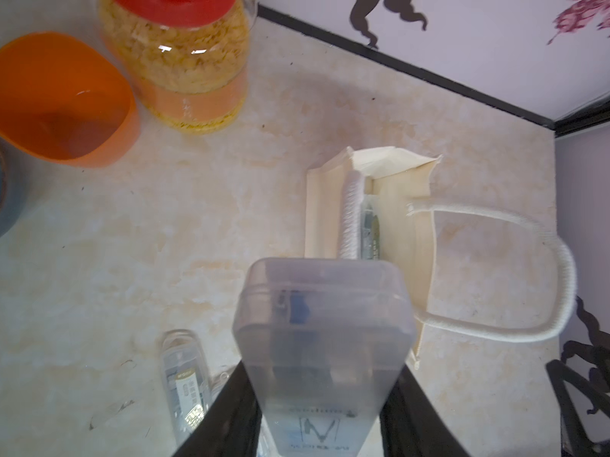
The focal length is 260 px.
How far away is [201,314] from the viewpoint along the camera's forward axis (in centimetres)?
34.3

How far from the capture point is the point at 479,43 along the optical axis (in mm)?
438

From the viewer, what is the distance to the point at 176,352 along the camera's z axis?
33.1 centimetres

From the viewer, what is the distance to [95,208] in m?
0.316

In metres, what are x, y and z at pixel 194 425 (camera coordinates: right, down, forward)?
(-0.139, 0.232, 0.335)

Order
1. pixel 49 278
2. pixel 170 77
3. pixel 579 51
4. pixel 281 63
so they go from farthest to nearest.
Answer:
pixel 579 51 > pixel 281 63 > pixel 49 278 > pixel 170 77

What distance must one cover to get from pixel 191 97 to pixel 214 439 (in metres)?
0.277

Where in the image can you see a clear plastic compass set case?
(323, 336)

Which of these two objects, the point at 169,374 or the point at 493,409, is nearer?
the point at 169,374

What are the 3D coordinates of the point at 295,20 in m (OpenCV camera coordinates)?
(-0.015, -0.321, 0.411)

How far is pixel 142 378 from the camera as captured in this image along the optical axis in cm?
32.1

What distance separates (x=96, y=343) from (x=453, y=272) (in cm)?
55.0

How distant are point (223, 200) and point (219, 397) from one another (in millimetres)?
309

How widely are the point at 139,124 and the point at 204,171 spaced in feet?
0.291

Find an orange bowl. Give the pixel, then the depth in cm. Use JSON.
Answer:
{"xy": [54, 98], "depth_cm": 29.0}

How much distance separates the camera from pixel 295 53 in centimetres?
40.1

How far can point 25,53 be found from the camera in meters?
0.246

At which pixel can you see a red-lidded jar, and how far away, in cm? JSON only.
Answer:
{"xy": [180, 67], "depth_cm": 22.5}

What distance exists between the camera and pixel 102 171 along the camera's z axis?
0.320 meters

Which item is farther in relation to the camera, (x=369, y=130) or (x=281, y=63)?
(x=369, y=130)
